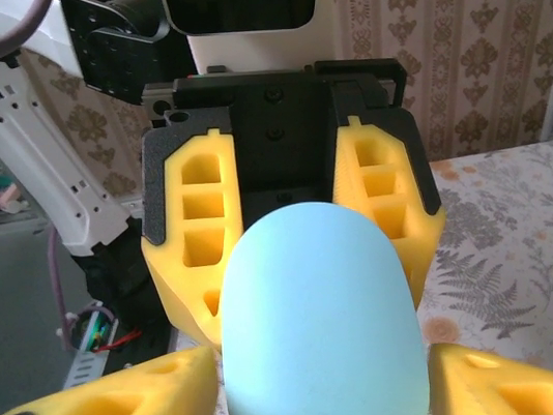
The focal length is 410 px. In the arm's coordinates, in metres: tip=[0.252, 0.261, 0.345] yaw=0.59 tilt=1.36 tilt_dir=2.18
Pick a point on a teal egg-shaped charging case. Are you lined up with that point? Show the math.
Teal egg-shaped charging case: at (325, 361)
Where the gripper would land if it went straight down: (322, 364)
Gap right in the picture ~ 0.002 m
Gap up in the picture ~ -0.009 m
Picture right, in the arm's axes = (cos(yaw), sin(yaw)) = (cos(0.59), sin(0.59)) = (0.831, 0.556)
Picture up, in the arm's axes = (-sin(yaw), cos(yaw)) = (-0.556, 0.831)
Move = gap right * picture right + gap up * picture up = 0.002 * (0.831, 0.556) + (-0.009) * (-0.556, 0.831) = (0.007, -0.006) m
Target = tip + move = (0.252, 0.261) + (0.007, -0.006) = (0.259, 0.255) m
Length of the move = sqrt(0.007**2 + (-0.006)**2) = 0.009 m
Lined up (within 0.02 m)? 0.009 < 0.02, so yes
